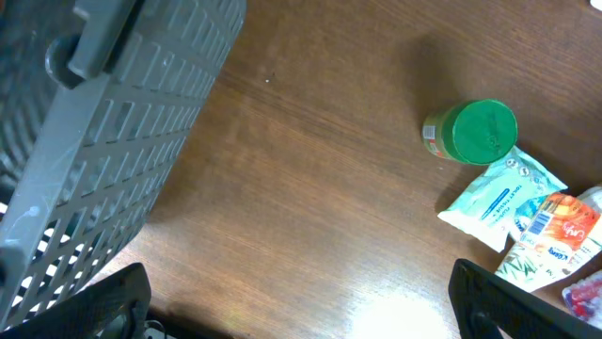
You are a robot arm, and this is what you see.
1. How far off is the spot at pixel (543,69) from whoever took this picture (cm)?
37.5 cm
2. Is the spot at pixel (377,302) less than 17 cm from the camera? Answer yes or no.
no
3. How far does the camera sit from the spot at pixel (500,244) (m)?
0.376 m
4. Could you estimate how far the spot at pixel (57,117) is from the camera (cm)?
13.5 cm
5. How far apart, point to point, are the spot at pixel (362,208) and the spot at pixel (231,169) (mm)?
176 mm
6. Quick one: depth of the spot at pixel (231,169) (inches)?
15.4 in
